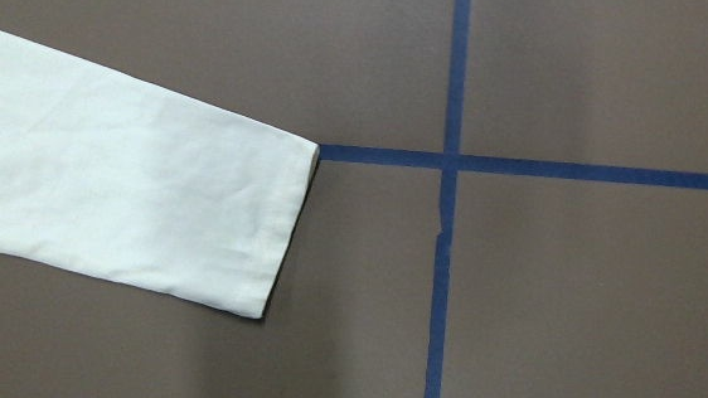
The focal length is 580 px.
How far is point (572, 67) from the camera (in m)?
0.362
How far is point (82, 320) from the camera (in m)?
0.362
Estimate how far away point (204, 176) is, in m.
0.362
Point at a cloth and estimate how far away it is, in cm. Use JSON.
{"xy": [141, 185], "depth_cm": 36.3}
